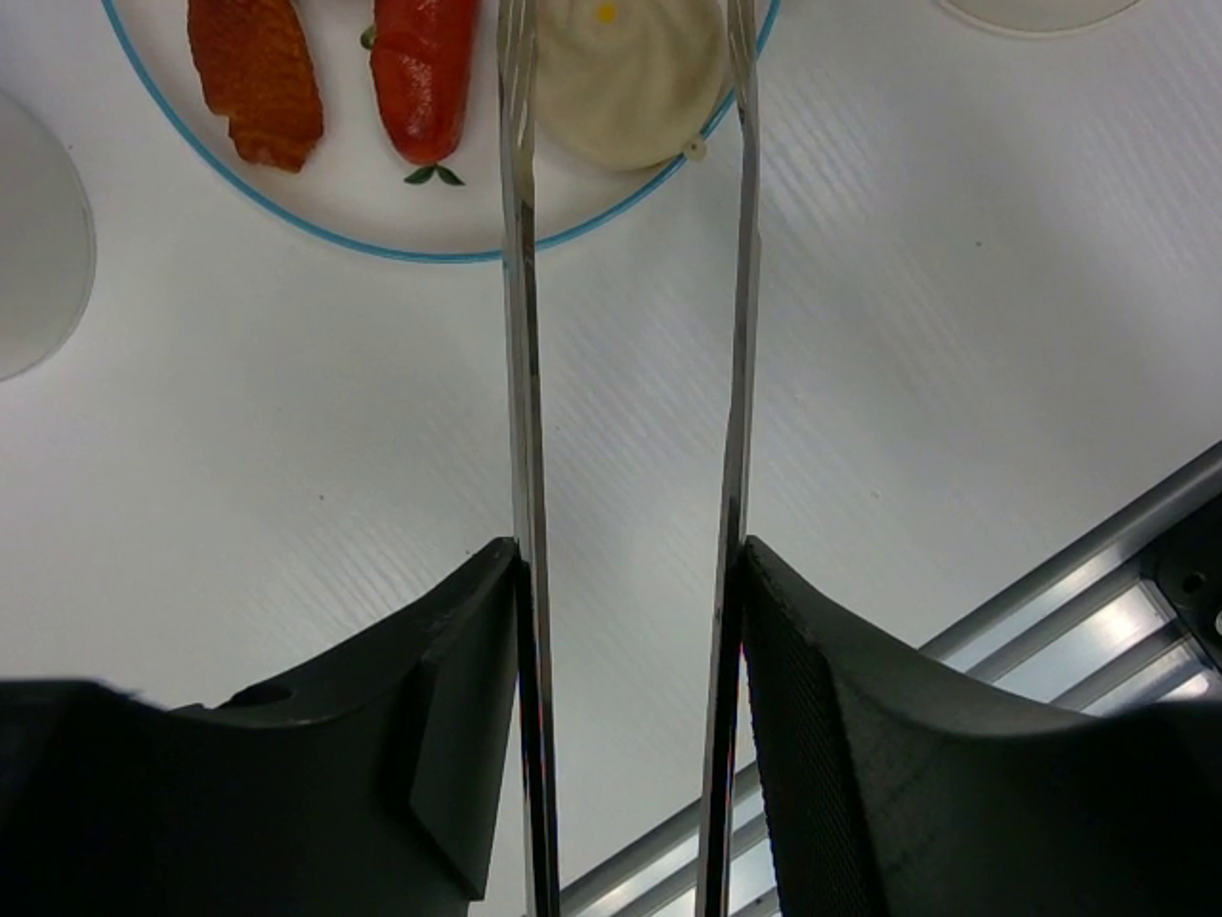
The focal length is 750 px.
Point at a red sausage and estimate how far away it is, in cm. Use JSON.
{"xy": [426, 37], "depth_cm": 20.5}
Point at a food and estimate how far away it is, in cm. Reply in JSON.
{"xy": [249, 42], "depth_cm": 21.6}
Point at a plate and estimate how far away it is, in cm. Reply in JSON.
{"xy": [350, 199], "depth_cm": 23.5}
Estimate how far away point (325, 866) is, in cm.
6.1
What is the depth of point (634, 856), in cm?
29.4
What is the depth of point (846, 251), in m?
0.25
